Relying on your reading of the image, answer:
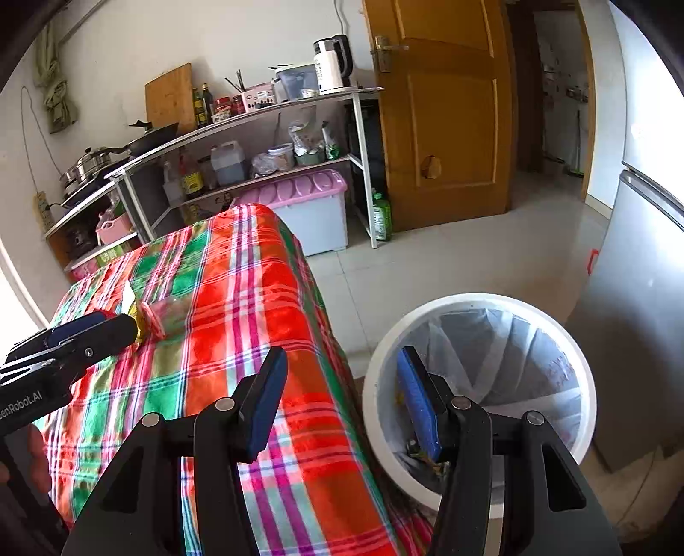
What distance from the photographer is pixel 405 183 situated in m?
1.156

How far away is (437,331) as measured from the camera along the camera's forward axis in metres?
0.293

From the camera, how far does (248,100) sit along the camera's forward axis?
85.3 cm

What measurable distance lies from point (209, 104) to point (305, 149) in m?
0.581

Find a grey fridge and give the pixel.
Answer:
(641, 300)

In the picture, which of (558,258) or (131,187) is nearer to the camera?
(131,187)

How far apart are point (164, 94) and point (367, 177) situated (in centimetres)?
116.9

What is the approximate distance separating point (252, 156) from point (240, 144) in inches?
3.97

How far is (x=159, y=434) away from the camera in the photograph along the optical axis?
5.6 cm

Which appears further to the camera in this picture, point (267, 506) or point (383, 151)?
point (383, 151)

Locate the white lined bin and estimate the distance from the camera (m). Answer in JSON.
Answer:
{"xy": [470, 300], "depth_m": 0.279}

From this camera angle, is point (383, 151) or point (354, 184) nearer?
point (383, 151)

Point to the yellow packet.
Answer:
(138,319)

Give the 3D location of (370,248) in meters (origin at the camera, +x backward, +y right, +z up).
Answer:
(-1.231, 0.144, 0.187)

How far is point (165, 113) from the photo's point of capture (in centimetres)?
90.4

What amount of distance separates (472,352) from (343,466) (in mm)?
254

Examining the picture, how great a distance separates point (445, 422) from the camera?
0.226 feet

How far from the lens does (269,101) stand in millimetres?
881

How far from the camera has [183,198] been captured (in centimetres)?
113.8

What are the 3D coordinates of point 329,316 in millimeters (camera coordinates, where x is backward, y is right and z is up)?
(-950, -39, -103)
